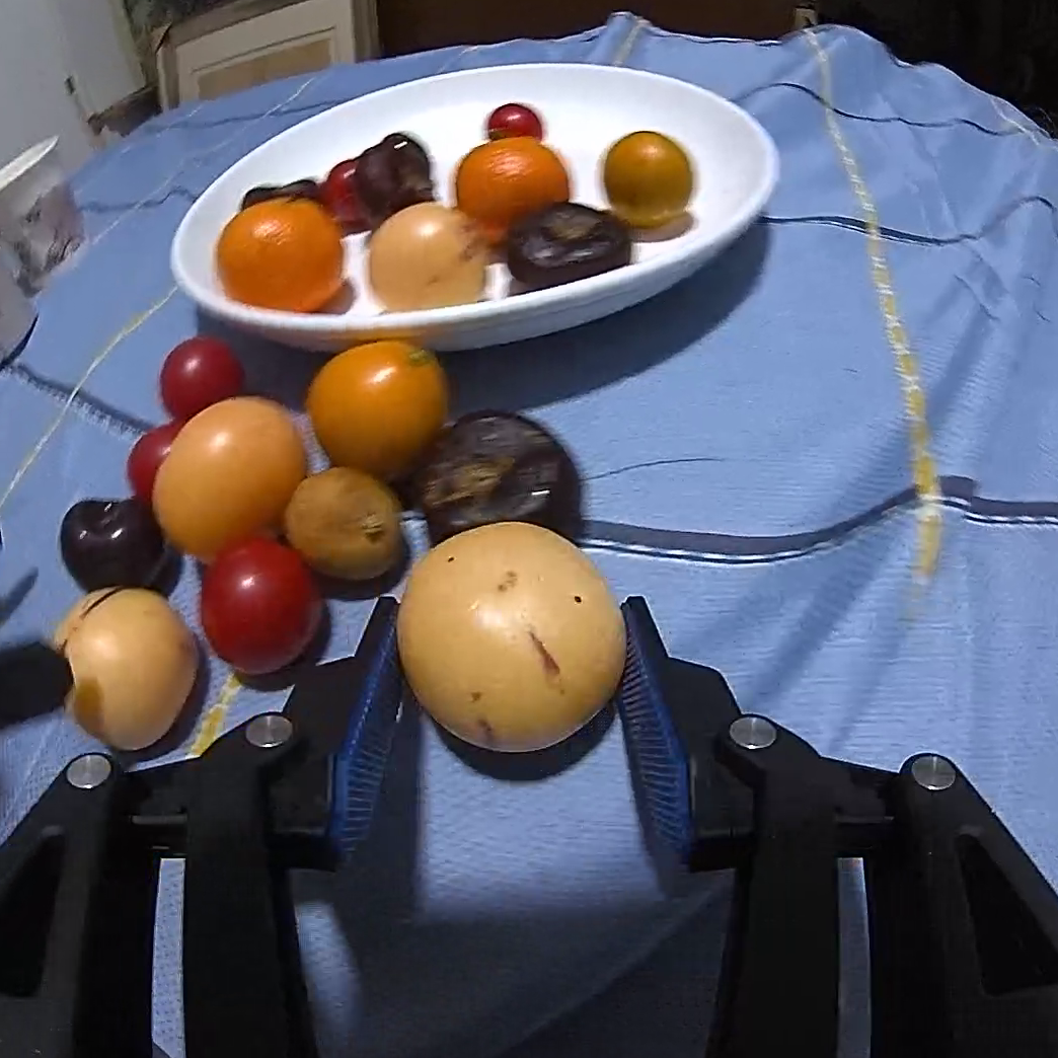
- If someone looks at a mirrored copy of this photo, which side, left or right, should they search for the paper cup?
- right
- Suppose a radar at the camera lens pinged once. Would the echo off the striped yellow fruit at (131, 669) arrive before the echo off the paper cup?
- yes
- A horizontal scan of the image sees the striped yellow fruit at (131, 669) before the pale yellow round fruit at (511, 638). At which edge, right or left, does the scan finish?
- right
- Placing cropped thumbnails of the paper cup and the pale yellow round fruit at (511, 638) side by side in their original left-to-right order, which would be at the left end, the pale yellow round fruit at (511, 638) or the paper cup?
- the paper cup
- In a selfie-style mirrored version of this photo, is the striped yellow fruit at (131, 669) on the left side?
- no
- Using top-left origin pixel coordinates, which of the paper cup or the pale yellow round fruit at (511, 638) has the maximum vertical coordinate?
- the pale yellow round fruit
